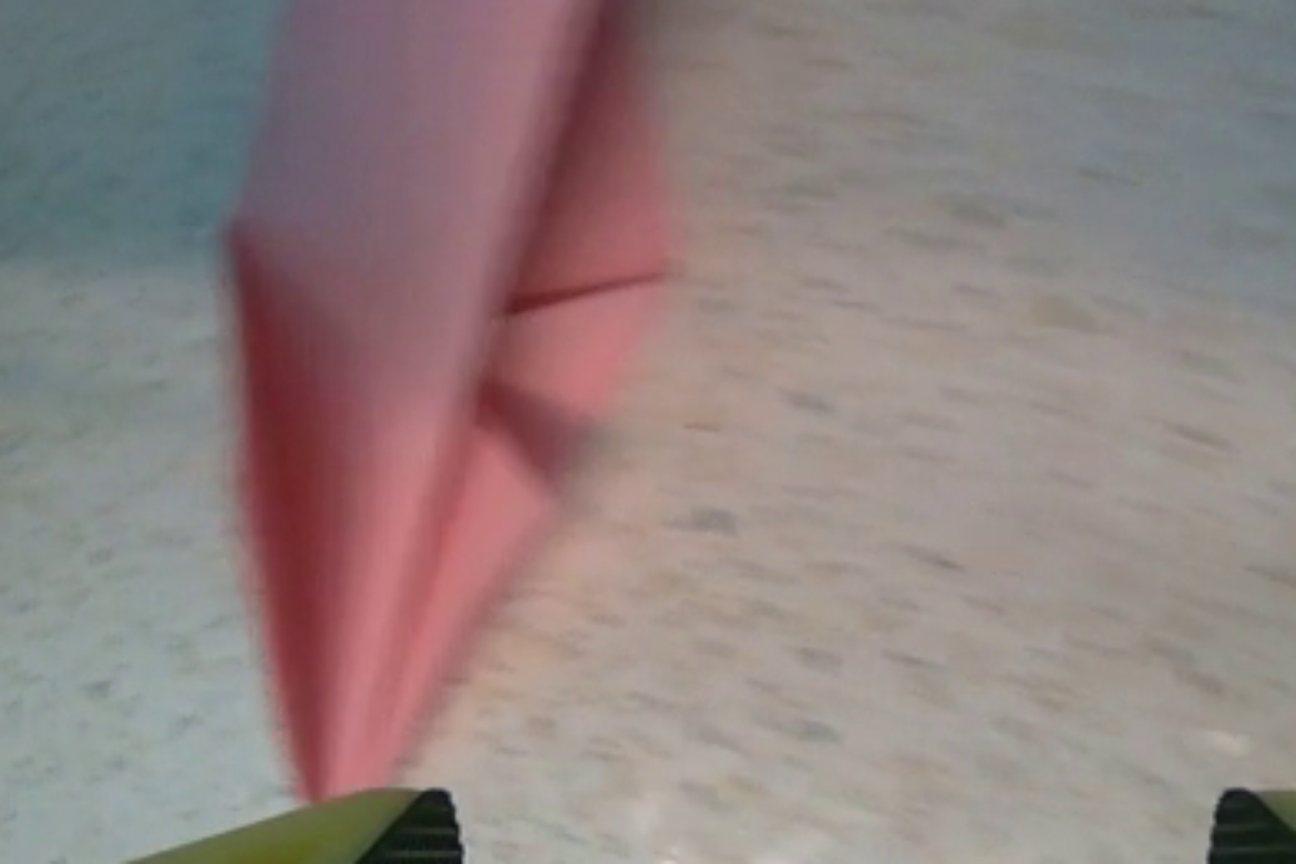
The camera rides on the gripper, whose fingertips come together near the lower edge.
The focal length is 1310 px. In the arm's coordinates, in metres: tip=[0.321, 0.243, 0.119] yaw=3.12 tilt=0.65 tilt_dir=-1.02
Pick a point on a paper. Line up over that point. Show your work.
Paper: at (446, 240)
Going straight down, the gripper lands at: (1113, 650)
Gap right in the image ≈ -0.107 m
Gap up in the image ≈ 0.068 m
Image right, in the arm's axes = (cos(yaw), sin(yaw)) = (cos(3.12), sin(3.12)) = (-1.000, 0.022)
Image up, in the arm's axes = (-sin(yaw), cos(yaw)) = (-0.022, -1.000)
Move = gap right · image right + gap up · image up = -0.107 · (-1.000, 0.022) + 0.068 · (-0.022, -1.000) = (0.106, -0.070) m
Goal = tip + move = (0.321, 0.243) + (0.106, -0.070) = (0.427, 0.173) m
Length of the move = √(0.106² + (-0.070)²) = 0.127 m
Already lined up (within 0.02 m)? 0.127 ≥ 0.02, so no
